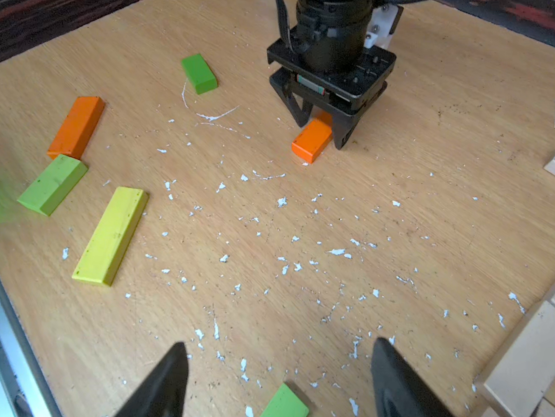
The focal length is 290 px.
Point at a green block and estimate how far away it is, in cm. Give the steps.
Location: (54, 182)
Opposite edges: (41, 173), (66, 195)
Apparent span = √((66 - 41)² + (195 - 173)²) = 33 px
Physical span ≈ 3.5 cm
Distance from the camera = focal length · physical span / apparent span = 290 · 3.5 / 33 = 30.8 cm
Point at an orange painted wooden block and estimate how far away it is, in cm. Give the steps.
Location: (77, 128)
Opposite edges: (63, 122), (91, 135)
Apparent span = √((91 - 63)² + (135 - 122)²) = 31 px
Physical span ≈ 3.5 cm
Distance from the camera = focal length · physical span / apparent span = 290 · 3.5 / 31 = 32.7 cm
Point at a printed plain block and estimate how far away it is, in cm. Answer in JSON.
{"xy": [515, 379], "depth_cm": 20.3}
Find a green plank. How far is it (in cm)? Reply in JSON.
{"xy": [198, 73], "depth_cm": 38.5}
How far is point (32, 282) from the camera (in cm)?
25.8
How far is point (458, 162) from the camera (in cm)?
32.0
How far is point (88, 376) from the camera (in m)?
0.220
